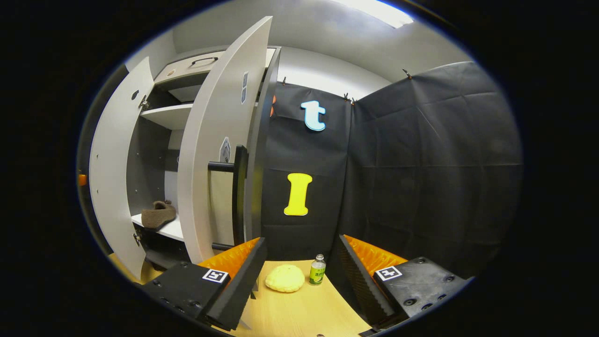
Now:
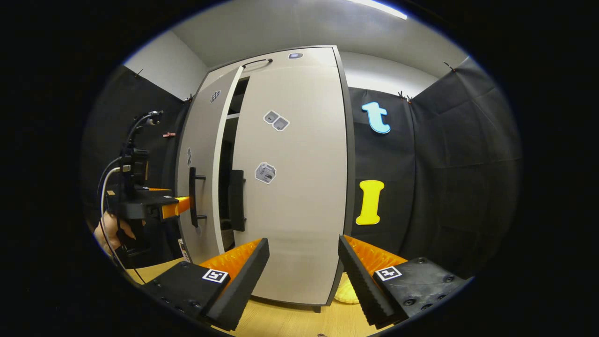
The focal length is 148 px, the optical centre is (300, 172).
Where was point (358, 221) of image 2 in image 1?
[286, 211]
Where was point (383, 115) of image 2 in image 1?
[320, 113]
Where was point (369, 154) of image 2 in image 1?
[300, 148]
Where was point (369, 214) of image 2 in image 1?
[297, 205]
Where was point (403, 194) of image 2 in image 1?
[331, 188]
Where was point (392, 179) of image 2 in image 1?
[321, 174]
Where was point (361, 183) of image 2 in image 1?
[289, 175]
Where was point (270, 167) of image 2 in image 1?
hidden
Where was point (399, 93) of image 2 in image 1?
[345, 95]
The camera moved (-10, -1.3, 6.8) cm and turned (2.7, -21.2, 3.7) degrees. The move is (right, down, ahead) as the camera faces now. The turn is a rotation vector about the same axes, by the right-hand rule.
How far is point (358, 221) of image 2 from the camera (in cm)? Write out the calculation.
In image 1: (286, 211)
Lens distortion: too large to triangulate
Estimated depth ≈ 89.3 cm
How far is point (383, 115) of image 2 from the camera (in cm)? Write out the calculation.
In image 1: (320, 113)
Lens distortion: too large to triangulate
Estimated depth ≈ 88.6 cm
